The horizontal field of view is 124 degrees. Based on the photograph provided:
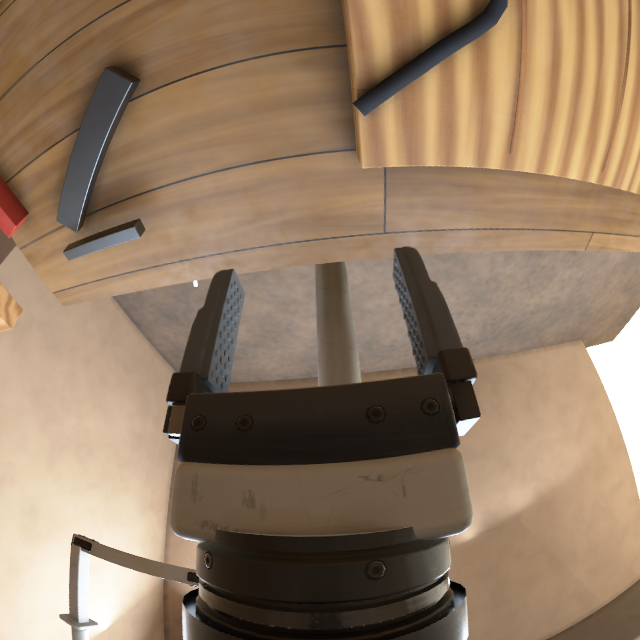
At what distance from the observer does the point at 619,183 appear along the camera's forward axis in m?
0.219

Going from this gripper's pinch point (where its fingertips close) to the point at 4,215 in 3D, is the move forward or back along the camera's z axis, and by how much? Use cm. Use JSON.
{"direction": "forward", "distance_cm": 9.4}

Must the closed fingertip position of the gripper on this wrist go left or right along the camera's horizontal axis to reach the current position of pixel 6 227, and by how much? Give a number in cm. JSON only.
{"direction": "left", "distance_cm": 44.9}

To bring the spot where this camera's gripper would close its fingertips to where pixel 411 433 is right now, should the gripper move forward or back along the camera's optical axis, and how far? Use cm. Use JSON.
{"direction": "back", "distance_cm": 6.8}

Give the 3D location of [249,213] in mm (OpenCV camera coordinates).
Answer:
(-81, -123, 320)

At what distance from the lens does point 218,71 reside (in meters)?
0.193

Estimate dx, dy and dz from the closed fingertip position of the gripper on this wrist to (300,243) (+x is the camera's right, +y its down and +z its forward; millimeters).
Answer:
(-22, -73, 228)

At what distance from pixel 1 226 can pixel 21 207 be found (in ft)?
0.144

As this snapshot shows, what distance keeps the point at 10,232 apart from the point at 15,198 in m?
0.050

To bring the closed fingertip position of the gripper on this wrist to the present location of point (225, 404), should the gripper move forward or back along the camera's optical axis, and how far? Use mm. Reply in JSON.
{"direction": "back", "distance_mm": 57}

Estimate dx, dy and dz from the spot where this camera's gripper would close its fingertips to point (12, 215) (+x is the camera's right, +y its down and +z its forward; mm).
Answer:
(-429, -125, 105)

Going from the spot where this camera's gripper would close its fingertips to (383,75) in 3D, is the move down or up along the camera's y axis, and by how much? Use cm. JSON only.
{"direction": "up", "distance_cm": 18.0}

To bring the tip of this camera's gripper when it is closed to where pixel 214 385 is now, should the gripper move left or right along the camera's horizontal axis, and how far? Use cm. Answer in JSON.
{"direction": "left", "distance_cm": 3.3}

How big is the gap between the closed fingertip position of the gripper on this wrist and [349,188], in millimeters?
214

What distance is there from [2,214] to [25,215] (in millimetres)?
40

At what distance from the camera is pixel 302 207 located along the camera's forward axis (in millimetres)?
318

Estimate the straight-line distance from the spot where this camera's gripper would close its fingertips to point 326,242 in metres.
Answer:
0.240

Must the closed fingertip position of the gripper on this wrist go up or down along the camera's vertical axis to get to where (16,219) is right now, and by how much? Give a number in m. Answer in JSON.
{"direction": "up", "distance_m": 0.120}

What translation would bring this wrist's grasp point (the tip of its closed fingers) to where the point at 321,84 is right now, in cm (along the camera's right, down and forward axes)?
(0.4, -19.5, 8.4)

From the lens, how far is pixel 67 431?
0.975 m
